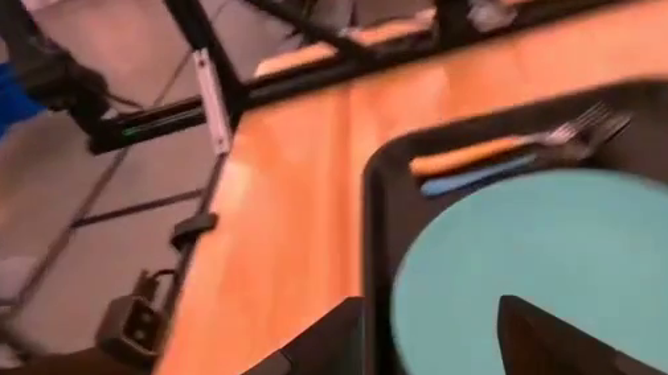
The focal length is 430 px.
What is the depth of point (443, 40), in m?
0.601
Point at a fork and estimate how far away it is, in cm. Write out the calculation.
Location: (429, 165)
Endpoints: (413, 174), (612, 114)
Apparent span = √((612 − 413)² + (174 − 114)²) = 208 px
Physical span ≈ 20.1 cm
Distance = focal length × physical span ÷ apparent span = 430 × 20.1 ÷ 208 = 41.6 cm
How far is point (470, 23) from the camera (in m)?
0.596
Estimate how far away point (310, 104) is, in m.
0.625
